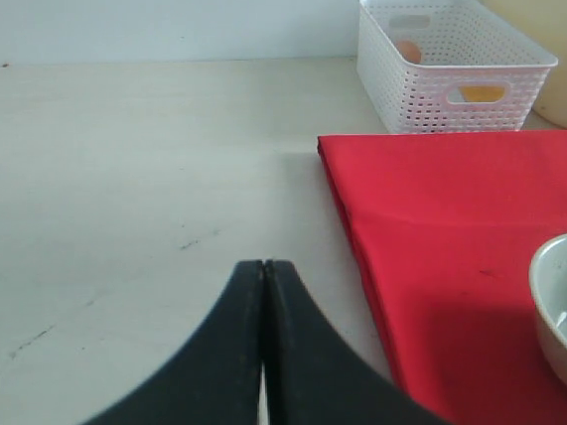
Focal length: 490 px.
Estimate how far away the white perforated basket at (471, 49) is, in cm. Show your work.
True size ≈ 22.6 cm
Opposite edges: (357, 64), (555, 64)
Size in pixels = 555 - 357 = 198 px
Distance from the camera = focal length × true size / size in pixels = 490 × 22.6 / 198 = 55.9 cm
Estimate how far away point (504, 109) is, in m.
0.485
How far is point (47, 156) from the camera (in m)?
0.480
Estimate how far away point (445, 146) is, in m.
0.463
